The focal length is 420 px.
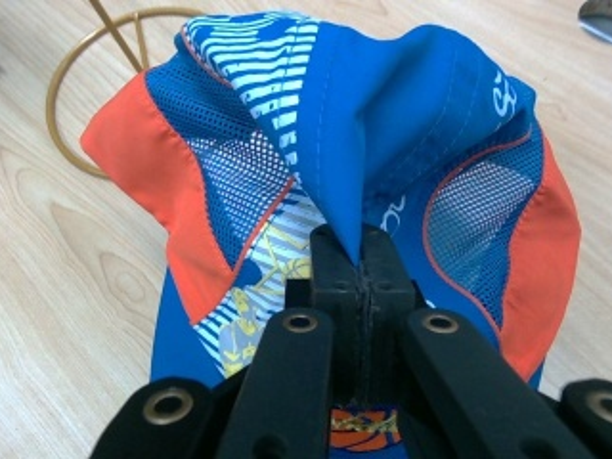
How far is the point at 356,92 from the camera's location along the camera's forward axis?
9.8 centimetres

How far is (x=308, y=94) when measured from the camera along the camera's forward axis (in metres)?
0.096

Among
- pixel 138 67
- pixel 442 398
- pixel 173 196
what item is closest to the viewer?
pixel 442 398

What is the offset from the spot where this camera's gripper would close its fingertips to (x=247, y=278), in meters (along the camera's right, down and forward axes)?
(-0.028, 0.009, 0.016)

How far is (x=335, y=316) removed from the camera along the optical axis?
8.1cm

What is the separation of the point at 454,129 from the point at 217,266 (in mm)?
82

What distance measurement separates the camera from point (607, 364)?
22.4 centimetres

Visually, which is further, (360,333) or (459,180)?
(459,180)

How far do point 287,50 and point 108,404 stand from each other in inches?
8.86

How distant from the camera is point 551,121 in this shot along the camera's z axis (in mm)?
279

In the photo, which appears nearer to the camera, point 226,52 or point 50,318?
point 226,52

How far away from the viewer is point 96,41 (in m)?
0.341

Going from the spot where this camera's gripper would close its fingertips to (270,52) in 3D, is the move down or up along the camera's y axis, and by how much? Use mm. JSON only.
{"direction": "up", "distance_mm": 52}

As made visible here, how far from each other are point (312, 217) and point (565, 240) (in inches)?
3.61

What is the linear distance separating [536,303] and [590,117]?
0.664 ft

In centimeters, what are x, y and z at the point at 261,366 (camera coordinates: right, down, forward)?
(-0.6, 2.0, 6.0)

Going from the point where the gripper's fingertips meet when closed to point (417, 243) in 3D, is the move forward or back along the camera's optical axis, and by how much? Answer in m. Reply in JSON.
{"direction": "forward", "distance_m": 0.022}

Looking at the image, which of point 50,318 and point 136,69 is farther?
point 136,69

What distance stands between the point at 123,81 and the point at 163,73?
0.740 ft

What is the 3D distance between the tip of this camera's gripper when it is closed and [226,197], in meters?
0.043

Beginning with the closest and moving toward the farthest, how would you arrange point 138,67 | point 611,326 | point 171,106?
1. point 171,106
2. point 611,326
3. point 138,67

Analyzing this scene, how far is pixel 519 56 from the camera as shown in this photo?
0.984 feet

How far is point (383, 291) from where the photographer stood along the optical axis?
3.14 inches

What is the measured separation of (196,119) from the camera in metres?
0.127

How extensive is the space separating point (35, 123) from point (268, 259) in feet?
0.939

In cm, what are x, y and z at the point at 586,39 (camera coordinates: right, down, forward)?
(20.6, -14.0, 30.0)

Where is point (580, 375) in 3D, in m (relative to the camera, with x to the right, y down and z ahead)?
(0.149, 0.080, 0.223)
